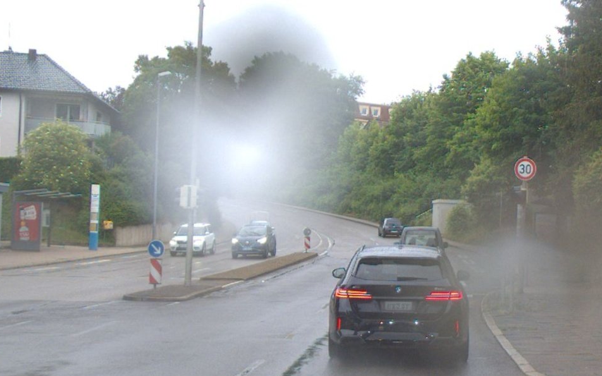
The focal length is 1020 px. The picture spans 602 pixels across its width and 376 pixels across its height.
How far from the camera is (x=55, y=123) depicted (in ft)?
206

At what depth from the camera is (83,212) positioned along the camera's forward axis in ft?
202

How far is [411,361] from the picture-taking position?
40.8 ft

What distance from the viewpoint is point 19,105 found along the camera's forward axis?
74.8 m

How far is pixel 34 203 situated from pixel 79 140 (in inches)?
453

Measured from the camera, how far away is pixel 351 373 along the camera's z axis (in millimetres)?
12061

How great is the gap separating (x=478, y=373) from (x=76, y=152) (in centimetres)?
5304

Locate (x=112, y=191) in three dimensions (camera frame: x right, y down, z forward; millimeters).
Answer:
(-11210, 258, 62767)

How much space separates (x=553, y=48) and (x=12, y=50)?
42146mm

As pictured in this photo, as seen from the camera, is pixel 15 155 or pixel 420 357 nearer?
pixel 420 357

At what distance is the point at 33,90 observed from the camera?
75342mm

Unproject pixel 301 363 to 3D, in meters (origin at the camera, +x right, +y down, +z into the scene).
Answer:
(0.00, 2.06, 12.54)

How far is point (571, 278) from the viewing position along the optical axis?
33.1 meters

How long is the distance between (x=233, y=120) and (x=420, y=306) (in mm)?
68647

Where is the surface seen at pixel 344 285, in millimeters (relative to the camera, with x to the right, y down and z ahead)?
(531, 1139, 12511)

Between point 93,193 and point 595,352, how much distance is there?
51.9 m

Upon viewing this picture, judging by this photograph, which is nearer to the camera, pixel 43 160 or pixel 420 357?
pixel 420 357

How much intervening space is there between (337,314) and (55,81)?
6561cm

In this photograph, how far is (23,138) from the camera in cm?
7480

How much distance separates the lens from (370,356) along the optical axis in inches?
488
